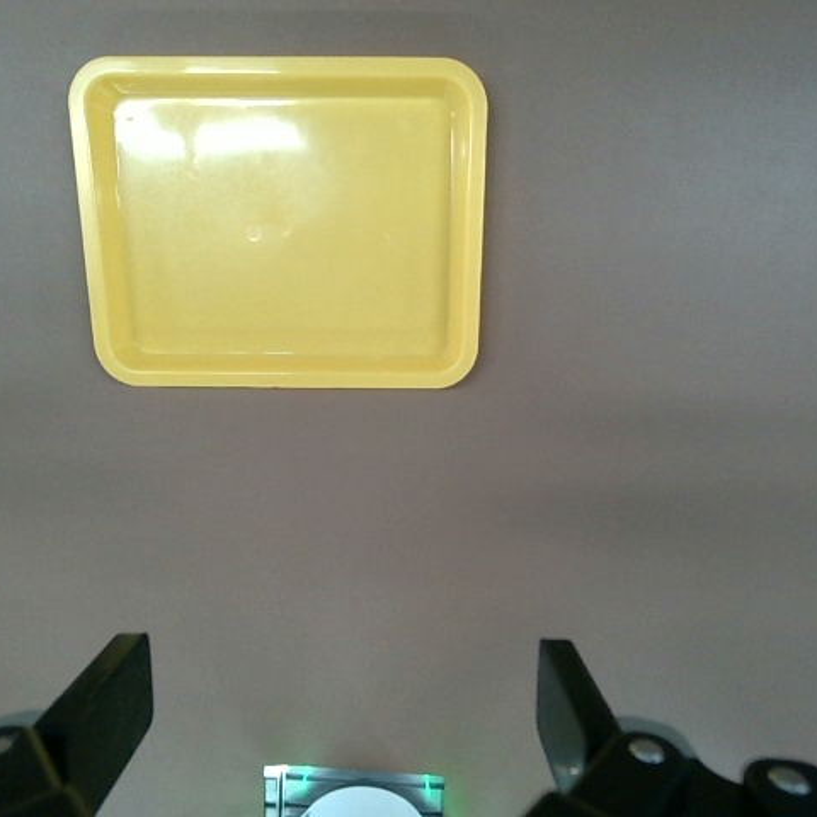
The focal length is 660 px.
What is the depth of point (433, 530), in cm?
63.6
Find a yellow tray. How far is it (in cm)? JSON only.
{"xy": [281, 211], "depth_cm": 56.3}
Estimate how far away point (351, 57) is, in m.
0.531
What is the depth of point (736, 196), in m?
0.554
